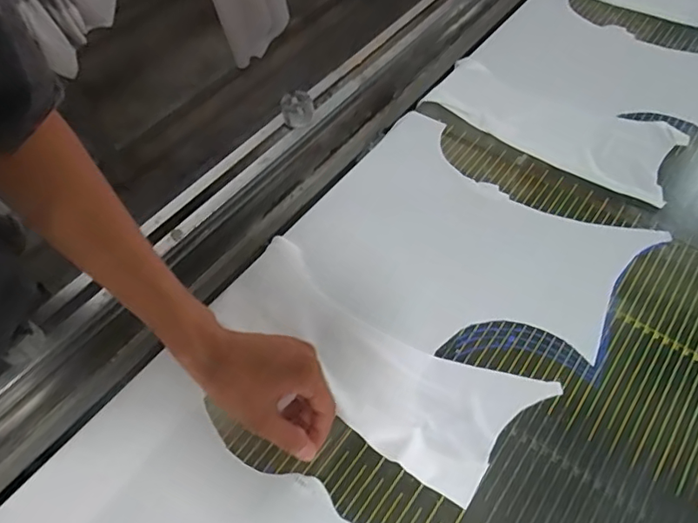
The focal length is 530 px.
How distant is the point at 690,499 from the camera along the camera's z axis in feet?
1.432

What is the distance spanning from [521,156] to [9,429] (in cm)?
62.9

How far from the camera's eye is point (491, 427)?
0.473 metres

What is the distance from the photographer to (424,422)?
0.480m

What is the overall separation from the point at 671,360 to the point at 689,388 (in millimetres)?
31

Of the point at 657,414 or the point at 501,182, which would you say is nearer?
the point at 657,414

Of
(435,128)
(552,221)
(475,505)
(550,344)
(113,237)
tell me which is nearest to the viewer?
(113,237)

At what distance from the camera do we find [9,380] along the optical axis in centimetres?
51.4

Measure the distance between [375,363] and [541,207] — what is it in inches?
11.20

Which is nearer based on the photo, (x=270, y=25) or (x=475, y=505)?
(x=475, y=505)

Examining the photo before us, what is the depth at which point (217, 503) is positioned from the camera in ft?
1.514

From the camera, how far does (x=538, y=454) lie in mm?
464

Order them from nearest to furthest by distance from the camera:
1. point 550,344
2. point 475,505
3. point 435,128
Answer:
point 475,505
point 550,344
point 435,128

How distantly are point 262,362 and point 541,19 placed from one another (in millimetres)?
789

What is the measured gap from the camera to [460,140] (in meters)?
0.686

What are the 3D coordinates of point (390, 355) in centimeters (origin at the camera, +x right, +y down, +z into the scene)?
(4.2, 9.4, 52.4)

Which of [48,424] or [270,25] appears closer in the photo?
[48,424]

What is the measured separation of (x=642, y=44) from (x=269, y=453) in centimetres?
83.4

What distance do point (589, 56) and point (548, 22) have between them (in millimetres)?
92

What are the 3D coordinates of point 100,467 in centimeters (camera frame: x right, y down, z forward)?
(-21.6, 18.0, 47.8)

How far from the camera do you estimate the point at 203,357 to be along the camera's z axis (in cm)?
40.9

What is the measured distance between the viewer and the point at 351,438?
479mm

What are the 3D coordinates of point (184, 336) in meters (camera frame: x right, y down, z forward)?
(-0.123, 0.056, 0.406)
